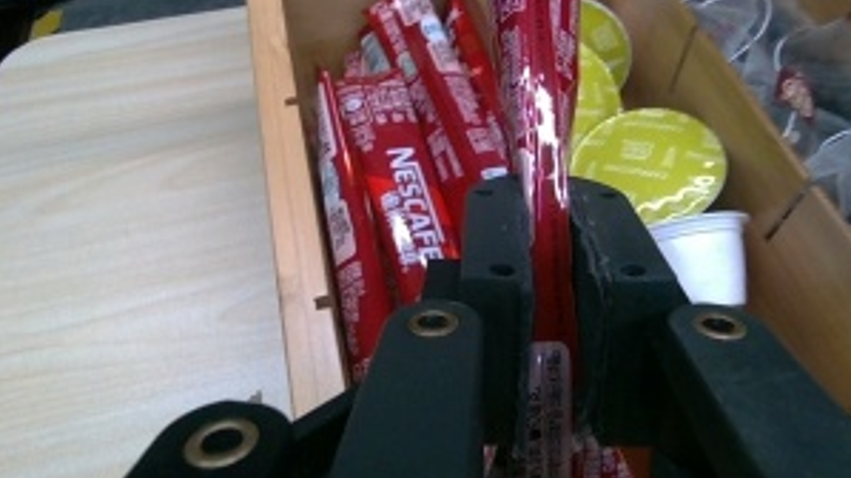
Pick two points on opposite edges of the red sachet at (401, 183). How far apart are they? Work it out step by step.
Physical size: about 2.0 cm
Opposite edges: (368, 194), (434, 174)
Size in pixels = sqrt((434 - 368)^2 + (194 - 174)^2) = 69 px
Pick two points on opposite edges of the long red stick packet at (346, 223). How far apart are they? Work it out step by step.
Physical size: about 1.3 cm
Opposite edges: (326, 227), (371, 219)
Size in pixels = sqrt((371 - 326)^2 + (227 - 219)^2) = 46 px
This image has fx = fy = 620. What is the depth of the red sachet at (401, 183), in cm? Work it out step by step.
Depth = focal length * physical size / size in pixels = 620 * 2.0 / 69 = 18.0 cm
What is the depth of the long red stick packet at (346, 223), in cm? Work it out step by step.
Depth = focal length * physical size / size in pixels = 620 * 1.3 / 46 = 17.5 cm
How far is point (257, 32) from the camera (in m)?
0.21
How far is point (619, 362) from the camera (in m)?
0.08
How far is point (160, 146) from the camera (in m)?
0.27
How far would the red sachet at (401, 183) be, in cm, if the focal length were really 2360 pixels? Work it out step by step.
Depth = focal length * physical size / size in pixels = 2360 * 2.0 / 69 = 68.4 cm
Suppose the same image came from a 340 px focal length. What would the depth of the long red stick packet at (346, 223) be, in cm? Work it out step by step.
Depth = focal length * physical size / size in pixels = 340 * 1.3 / 46 = 9.6 cm
